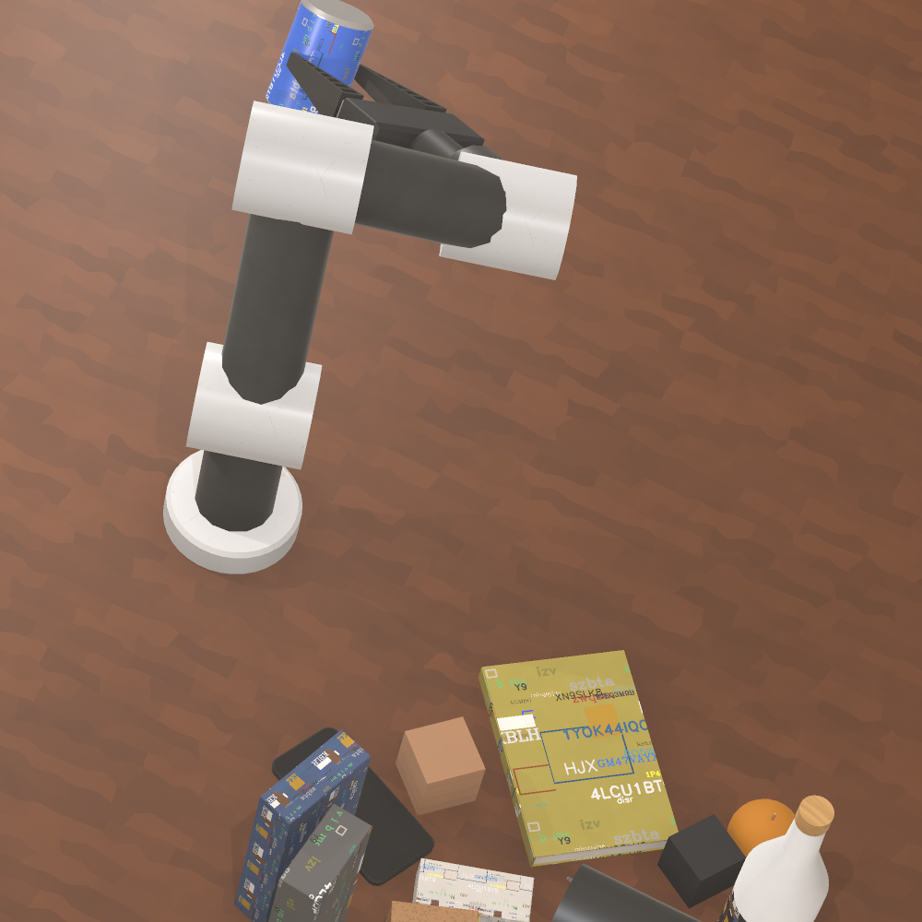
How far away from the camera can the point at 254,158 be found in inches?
136.00

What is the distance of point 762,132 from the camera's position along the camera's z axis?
420.2 cm

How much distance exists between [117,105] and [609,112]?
0.513m

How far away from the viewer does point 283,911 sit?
11.263 feet

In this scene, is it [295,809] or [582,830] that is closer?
[295,809]

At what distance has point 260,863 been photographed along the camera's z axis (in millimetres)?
3495

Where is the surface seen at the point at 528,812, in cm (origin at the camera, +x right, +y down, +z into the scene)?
(6.2, 32.0, 366.1)

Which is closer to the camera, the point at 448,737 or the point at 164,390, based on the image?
the point at 448,737

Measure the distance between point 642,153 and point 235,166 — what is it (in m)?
0.426

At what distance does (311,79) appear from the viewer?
3799 millimetres

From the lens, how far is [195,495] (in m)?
3.773

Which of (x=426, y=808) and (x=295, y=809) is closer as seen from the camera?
(x=295, y=809)

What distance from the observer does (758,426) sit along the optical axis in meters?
3.980

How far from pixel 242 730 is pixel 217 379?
32.7 centimetres

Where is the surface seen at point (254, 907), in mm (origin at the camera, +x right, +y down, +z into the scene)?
(-183, 394, 3553)

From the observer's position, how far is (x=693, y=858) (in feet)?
11.884

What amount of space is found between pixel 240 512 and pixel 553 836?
421mm
